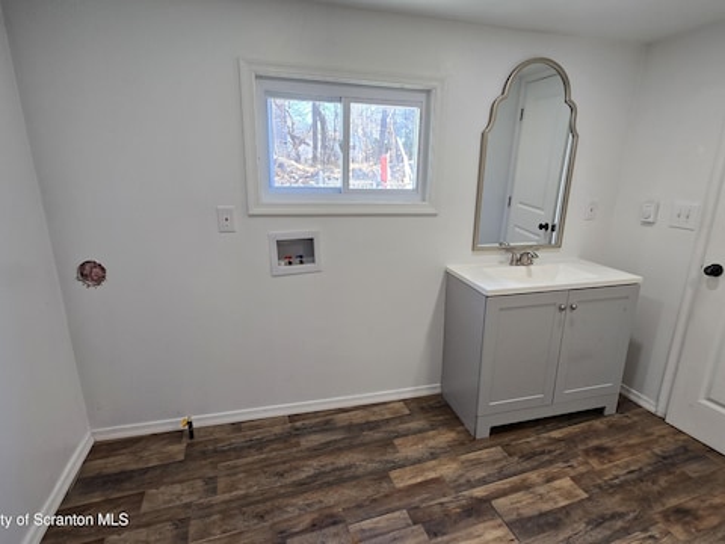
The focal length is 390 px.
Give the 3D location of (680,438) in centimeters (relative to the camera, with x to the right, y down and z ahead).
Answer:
(169, 89, 195)

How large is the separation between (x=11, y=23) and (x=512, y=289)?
2299 millimetres

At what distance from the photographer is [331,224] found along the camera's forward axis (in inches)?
79.2

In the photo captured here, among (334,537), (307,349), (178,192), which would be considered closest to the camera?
(334,537)

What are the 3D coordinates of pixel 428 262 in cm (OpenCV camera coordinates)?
(38, -6, 218)

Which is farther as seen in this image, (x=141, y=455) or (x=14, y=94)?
(x=141, y=455)

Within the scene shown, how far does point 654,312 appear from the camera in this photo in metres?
2.14

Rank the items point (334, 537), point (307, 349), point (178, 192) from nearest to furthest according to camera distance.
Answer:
point (334, 537)
point (178, 192)
point (307, 349)

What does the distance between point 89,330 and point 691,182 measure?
10.1ft

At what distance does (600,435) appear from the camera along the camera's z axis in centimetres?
199

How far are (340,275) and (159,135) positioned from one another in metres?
1.04

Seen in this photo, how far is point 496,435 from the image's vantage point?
79.3 inches

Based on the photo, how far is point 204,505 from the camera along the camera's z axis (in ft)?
5.36

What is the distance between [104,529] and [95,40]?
1907 mm

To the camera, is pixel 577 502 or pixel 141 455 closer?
pixel 577 502

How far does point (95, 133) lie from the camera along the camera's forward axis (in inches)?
67.1

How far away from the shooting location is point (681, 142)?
1947mm

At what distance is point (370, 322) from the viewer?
2208mm

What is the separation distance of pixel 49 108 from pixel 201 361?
127 centimetres

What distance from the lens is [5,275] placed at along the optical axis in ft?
4.78

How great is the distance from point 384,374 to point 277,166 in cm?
131

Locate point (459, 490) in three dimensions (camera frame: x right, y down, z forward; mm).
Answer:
(432, 956, 1672)

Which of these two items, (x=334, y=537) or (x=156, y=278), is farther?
(x=156, y=278)
